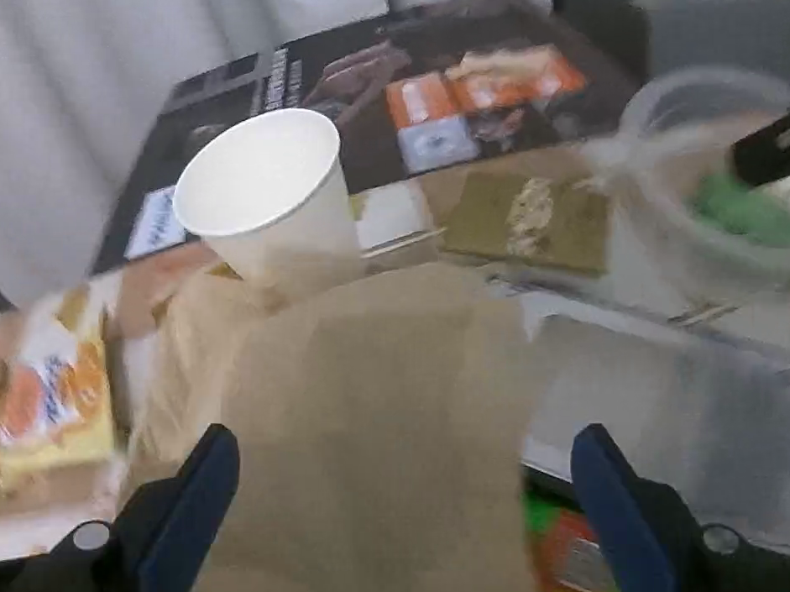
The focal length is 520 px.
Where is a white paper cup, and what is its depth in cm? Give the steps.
Pixel: (261, 194)
Endpoints: (178, 221), (346, 191)
Apparent size = √((346 - 178)² + (221 - 191)²) = 171 px
Physical size ≈ 6.8 cm
Depth = focal length · physical size / apparent size = 520 · 6.8 / 171 = 20.7 cm
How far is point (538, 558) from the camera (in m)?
0.14
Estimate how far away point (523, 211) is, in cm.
22.6
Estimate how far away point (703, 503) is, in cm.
12.6
